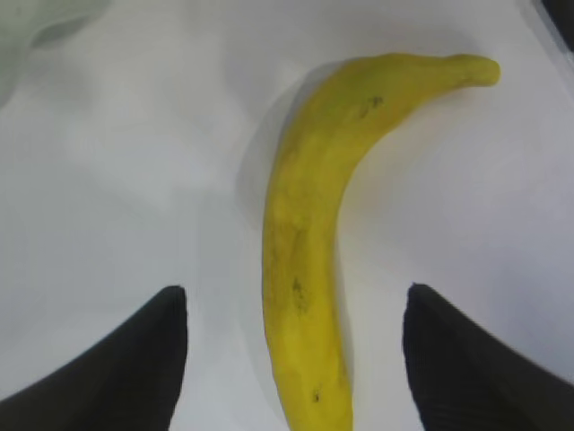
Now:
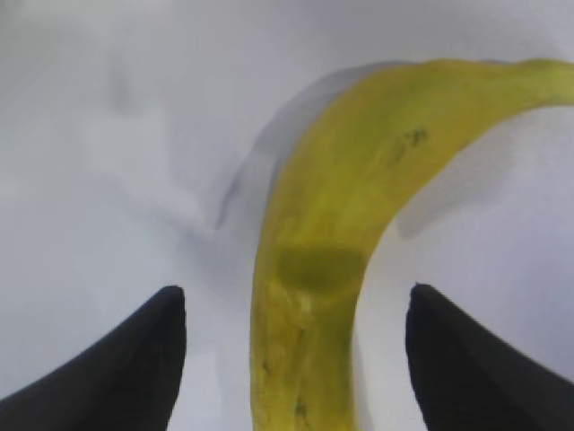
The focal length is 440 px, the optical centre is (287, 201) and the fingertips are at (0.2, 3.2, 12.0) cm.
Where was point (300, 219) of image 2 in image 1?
[298, 153]
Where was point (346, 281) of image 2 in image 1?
[330, 196]
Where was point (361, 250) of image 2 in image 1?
[340, 177]
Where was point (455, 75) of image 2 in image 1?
[402, 63]
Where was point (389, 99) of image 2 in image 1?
[357, 76]
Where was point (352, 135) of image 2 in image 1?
[333, 99]
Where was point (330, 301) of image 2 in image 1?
[318, 210]
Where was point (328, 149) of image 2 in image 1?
[317, 109]
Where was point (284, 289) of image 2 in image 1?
[287, 199]
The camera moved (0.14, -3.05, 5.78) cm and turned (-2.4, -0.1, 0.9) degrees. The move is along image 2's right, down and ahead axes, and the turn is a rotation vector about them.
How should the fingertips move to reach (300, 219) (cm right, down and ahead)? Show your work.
Match in image 1: (298, 153)
Lens distortion: small
Corrected for the turn = (298, 153) rotated by (2.4, 0.1, -0.9) degrees = (298, 134)
Shift in y = 134 - 219 = -85 px
Pixels from centre = 134 - 201 = -67 px
Depth = (focal length * move down - pixels from centre * move ahead) / shift = (440 * (-3.05) - (-67) * 5.78) / (-85) = (-1342 - (-387.26)) / (-85) = -954.74 / (-85) = 11.2 cm
Right of the camera = (x - centre x) * depth / focal length = (300 - 287) * 11.2 / 440 = 0.3 cm
Down from the camera = (y - centre y) * depth / focal length = (219 - 201) * 11.2 / 440 = 0.5 cm
Offset = (right, down, depth) - fingertips = (0.3, 0.5, 11.2) - (0.2, 3.2, 12.0) = (0.1, -2.7, -0.8) cm
Between the fingers? no
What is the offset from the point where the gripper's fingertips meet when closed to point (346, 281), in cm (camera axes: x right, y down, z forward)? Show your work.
Match in image 1: (330, 196)
Lens distortion: small
Corrected for the turn = (330, 196) rotated by (2.4, 0.1, -0.9) degrees = (331, 177)
Shift in y = 177 - 281 = -104 px
Pixels from centre = 177 - 201 = -24 px
Depth = (focal length * move down - pixels from centre * move ahead) / shift = (440 * (-3.05) - (-24) * 5.78) / (-104) = (-1342 - (-138.72)) / (-104) = -1203.28 / (-104) = 11.6 cm
Right of the camera = (x - centre x) * depth / focal length = (346 - 287) * 11.6 / 440 = 1.6 cm
Down from the camera = (y - centre y) * depth / focal length = (281 - 201) * 11.6 / 440 = 2.1 cm
Offset = (right, down, depth) - fingertips = (1.6, 2.1, 11.6) - (0.2, 3.2, 12.0) = (1.4, -1.1, -0.4) cm
Between the fingers? maybe
